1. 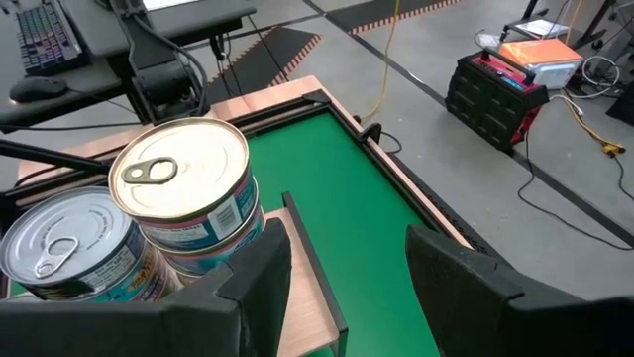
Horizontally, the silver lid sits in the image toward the left.
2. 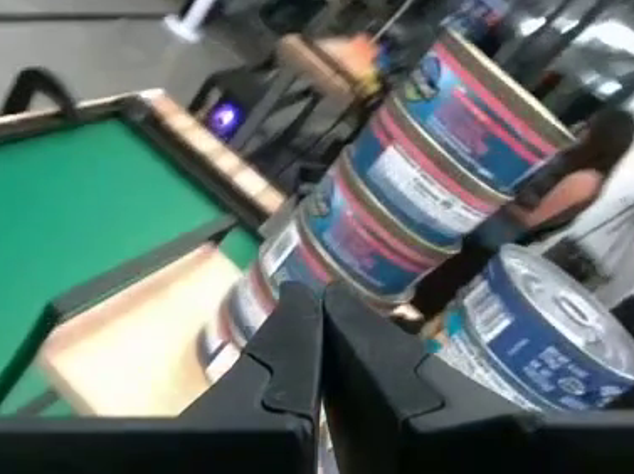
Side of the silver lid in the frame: right.
